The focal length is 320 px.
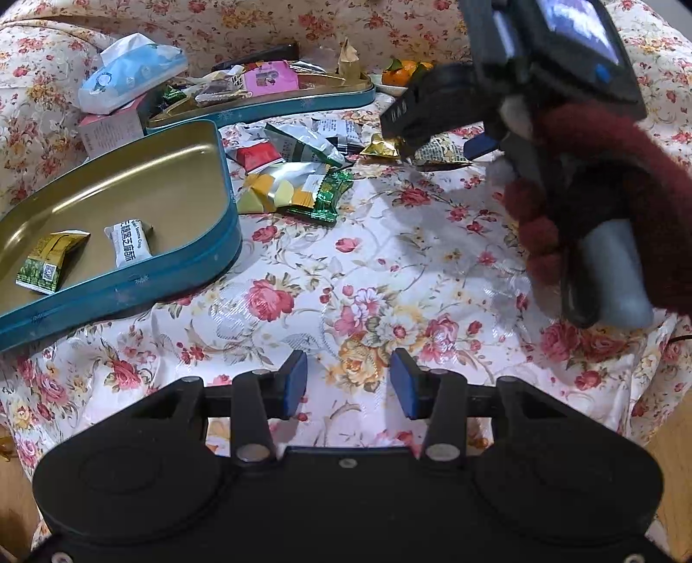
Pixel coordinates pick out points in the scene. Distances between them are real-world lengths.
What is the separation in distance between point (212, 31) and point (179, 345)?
19.81 inches

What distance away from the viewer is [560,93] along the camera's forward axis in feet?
0.295

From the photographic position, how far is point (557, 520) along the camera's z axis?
3.5 cm

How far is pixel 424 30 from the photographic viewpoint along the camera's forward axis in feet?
1.314

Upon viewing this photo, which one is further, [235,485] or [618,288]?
[618,288]

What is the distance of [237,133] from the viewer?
1.025ft

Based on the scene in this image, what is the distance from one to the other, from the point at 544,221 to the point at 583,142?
47mm

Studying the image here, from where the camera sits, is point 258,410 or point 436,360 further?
point 436,360

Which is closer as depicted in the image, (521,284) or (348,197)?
(521,284)

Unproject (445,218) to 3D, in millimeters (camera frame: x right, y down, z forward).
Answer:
(67, -44, 215)

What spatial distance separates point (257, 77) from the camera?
1.111ft

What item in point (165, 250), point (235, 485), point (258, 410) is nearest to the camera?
point (235, 485)

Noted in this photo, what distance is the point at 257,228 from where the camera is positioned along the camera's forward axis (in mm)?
211

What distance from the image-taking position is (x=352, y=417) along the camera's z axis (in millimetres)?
139

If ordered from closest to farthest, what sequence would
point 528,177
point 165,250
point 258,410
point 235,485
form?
point 235,485, point 258,410, point 528,177, point 165,250

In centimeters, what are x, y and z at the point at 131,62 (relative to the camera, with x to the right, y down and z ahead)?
(-29.2, -29.4, 28.1)

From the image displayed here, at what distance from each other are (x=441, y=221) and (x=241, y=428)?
0.186 meters

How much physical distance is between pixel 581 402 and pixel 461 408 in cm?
11.1

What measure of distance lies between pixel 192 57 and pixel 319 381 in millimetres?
562

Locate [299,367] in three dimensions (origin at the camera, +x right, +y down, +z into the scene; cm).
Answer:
(-1.9, 3.3, 12.0)

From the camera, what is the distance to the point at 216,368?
15.2 centimetres

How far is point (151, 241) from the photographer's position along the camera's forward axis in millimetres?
208

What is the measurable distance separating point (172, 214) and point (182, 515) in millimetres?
240
